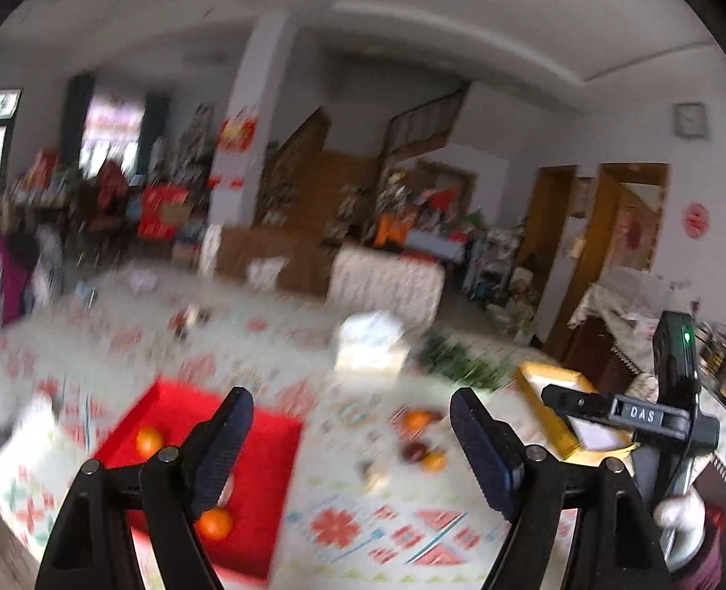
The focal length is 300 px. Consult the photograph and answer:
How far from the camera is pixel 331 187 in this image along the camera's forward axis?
158.07 inches

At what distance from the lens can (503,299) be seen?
3778mm

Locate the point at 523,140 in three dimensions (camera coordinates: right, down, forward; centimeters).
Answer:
(258.1, -250.1, 389.6)

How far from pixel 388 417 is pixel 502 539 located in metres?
0.275

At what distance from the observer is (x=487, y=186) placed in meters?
4.576

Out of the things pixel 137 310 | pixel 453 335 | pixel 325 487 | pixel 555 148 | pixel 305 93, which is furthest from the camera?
pixel 305 93

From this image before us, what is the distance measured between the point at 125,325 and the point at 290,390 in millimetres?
402

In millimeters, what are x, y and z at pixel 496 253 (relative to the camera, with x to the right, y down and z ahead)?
(1892, -600, 3956)

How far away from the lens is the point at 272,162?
3314 millimetres

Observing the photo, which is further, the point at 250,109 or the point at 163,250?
the point at 163,250

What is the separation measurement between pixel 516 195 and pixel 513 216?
0.345 metres

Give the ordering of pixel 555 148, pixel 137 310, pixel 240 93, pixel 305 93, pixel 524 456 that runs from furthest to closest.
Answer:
pixel 305 93 → pixel 555 148 → pixel 240 93 → pixel 137 310 → pixel 524 456

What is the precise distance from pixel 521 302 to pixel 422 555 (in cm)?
366.2

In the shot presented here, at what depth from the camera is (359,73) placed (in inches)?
160.50

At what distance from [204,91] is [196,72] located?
1.738 ft

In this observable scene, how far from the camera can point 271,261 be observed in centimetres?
104.8

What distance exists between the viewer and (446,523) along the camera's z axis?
28.8 cm

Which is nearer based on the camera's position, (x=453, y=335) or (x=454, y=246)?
(x=453, y=335)

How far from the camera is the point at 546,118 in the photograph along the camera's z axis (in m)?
3.246

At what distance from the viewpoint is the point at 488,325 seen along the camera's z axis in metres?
3.239

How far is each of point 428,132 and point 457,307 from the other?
2.999 meters

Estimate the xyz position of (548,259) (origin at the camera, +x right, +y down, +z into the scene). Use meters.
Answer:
(2.262, -0.450, 3.162)

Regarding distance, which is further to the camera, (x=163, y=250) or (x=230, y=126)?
(x=163, y=250)
